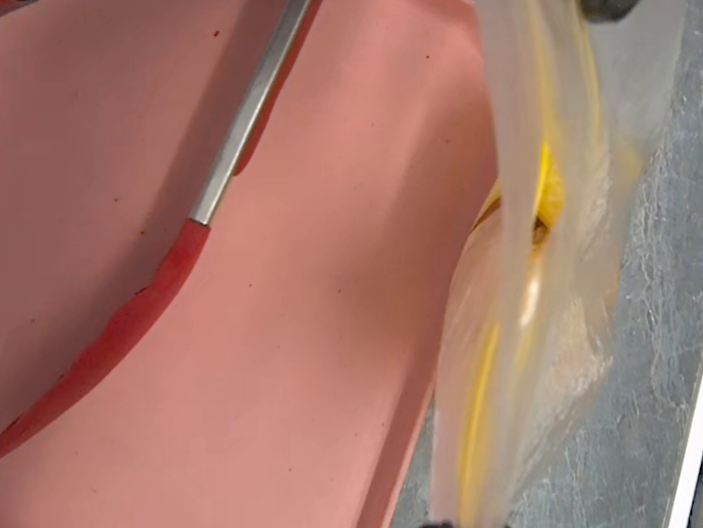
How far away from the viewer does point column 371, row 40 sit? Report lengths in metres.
0.256
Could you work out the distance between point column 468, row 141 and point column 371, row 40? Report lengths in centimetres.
5.3
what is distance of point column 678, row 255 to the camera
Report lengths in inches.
10.9
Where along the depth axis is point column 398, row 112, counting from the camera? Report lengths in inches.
10.1
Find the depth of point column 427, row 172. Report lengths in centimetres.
25.9
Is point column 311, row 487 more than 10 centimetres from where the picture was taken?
Yes
